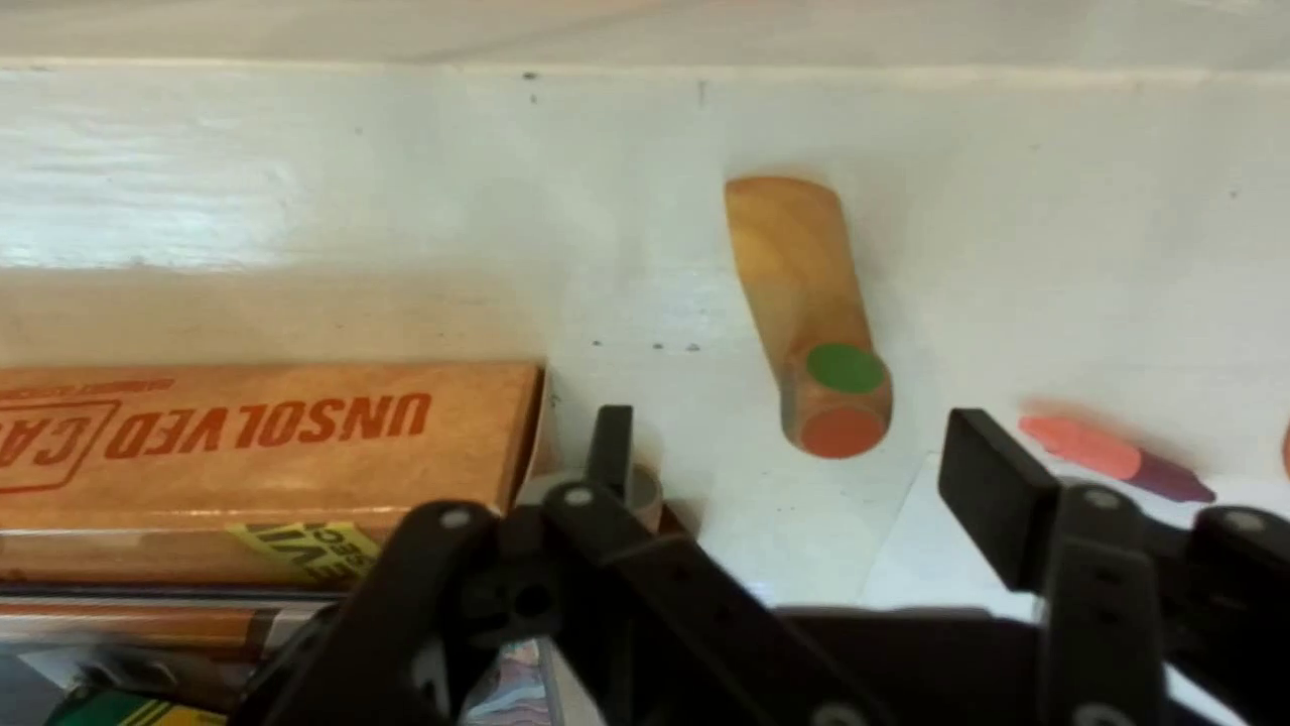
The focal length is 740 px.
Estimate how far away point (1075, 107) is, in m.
0.152
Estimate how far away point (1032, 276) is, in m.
0.178
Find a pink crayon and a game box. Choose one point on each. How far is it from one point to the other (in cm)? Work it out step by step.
Pink crayon: pixel (1108, 453), depth ~ 20.6 cm
Game box: pixel (444, 422), depth ~ 17.8 cm
Offset in the image plane ~ 17.7 cm
Depth offset = 20.6 - 17.8 = 2.8 cm
Straight-line distance = sqrt(offset in the image plane**2 + depth offset**2) = sqrt(17.7**2 + 2.8**2) = 17.9 cm
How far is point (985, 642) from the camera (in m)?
0.091
